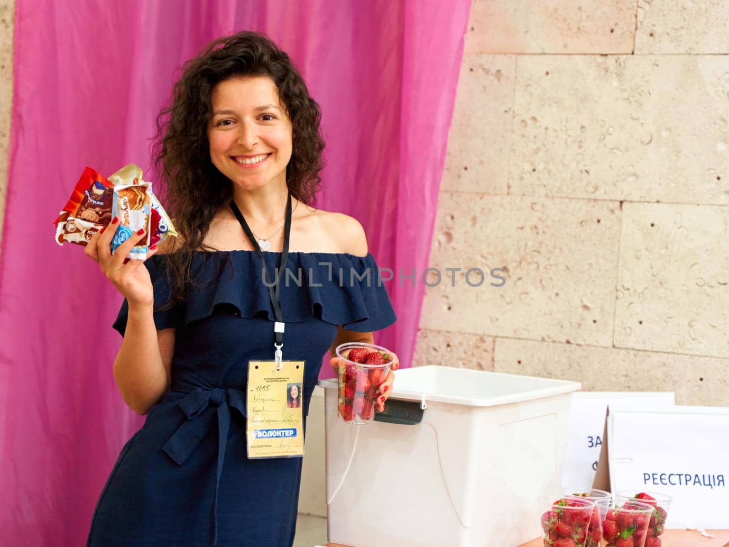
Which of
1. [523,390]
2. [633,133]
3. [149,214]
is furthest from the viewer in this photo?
[633,133]

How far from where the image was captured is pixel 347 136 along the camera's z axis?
209 cm

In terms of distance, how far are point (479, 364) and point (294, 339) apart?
77 centimetres

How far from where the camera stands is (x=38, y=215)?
2114mm

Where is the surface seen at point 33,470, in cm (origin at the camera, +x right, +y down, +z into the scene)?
(-87, 52, 215)

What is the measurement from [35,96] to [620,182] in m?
1.50

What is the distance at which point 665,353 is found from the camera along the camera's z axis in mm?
1965

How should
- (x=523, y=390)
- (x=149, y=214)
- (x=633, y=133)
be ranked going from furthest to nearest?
(x=633, y=133), (x=523, y=390), (x=149, y=214)

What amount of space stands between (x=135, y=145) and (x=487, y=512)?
1267mm

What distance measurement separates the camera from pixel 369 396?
1399 millimetres

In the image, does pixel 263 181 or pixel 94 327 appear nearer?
pixel 263 181

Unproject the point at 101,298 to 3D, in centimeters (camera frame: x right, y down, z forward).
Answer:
(-68, 6, 212)

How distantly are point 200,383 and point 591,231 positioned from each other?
3.48 feet

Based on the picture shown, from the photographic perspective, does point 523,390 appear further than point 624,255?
No

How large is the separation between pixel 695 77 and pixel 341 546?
135cm

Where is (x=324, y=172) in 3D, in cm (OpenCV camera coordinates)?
(-10, -26, 209)

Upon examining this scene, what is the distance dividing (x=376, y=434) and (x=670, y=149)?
1.05 m

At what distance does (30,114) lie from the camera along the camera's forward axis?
209 cm

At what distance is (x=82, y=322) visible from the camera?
7.02 ft

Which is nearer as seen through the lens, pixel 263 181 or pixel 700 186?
pixel 263 181

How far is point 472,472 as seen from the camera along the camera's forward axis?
4.54ft

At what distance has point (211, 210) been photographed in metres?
1.61

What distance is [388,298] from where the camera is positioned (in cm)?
174
